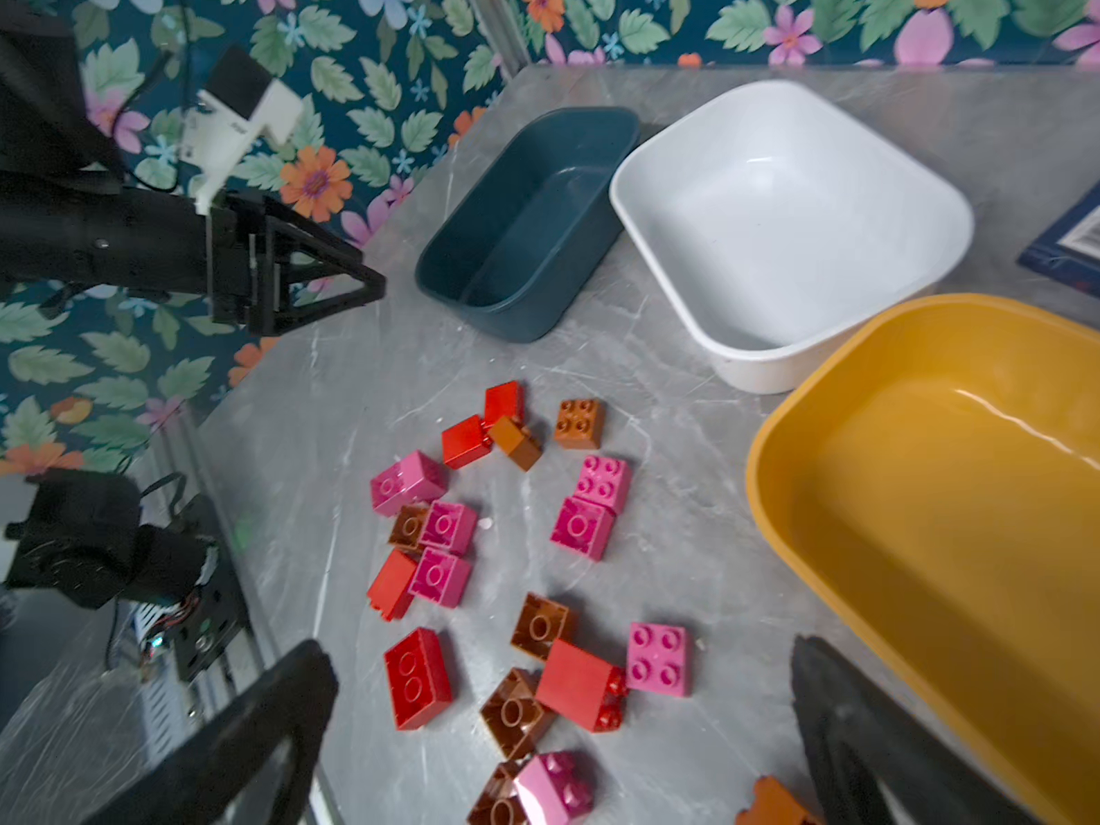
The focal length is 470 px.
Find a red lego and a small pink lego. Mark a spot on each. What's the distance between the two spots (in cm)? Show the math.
Red lego: at (414, 661), depth: about 31.8 cm
Small pink lego: at (659, 656), depth: about 26.0 cm
Gap in the image plane: about 15.7 cm
Depth gap = 31.8 - 26.0 = 5.8 cm
Distance = sqrt(gap in the image plane^2 + depth gap^2) = sqrt(15.7^2 + 5.8^2) = 16.7 cm
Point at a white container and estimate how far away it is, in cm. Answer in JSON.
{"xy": [788, 223], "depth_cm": 38.4}
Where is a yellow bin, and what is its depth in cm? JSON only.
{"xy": [973, 465], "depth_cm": 25.3}
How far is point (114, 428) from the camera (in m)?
0.650
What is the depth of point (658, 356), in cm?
38.2
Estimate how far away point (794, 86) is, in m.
0.363
